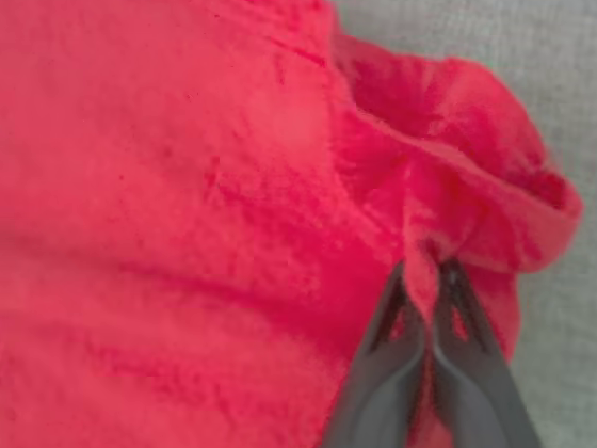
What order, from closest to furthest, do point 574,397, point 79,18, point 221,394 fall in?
point 574,397, point 221,394, point 79,18

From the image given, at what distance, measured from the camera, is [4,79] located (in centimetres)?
16.8

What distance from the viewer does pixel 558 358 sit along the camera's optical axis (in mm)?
122

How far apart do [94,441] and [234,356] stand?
0.05 meters

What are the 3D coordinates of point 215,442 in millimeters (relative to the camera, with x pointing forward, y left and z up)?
(143, 21, -58)

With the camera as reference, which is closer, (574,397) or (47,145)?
(574,397)

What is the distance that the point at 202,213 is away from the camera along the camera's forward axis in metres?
0.15

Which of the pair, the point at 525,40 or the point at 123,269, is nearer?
the point at 525,40

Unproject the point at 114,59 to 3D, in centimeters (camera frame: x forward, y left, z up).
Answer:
(16.2, 5.0, 4.6)

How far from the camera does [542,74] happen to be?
0.428 feet

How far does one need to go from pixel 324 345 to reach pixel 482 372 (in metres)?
0.07

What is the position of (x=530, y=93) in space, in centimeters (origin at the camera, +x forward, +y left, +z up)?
(13.1, -6.1, 3.5)

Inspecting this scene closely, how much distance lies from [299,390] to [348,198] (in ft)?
0.17

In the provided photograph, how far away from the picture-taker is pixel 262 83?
0.495 ft

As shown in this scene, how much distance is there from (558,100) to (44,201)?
0.14 metres

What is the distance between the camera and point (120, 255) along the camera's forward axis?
155mm

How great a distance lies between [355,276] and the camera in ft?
0.45

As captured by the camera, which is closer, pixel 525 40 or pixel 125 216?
pixel 525 40

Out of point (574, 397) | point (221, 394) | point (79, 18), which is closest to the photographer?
point (574, 397)

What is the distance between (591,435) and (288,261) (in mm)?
91

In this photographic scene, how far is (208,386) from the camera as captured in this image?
0.473 feet

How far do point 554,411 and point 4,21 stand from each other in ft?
0.62

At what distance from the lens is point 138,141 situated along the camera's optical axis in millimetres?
158
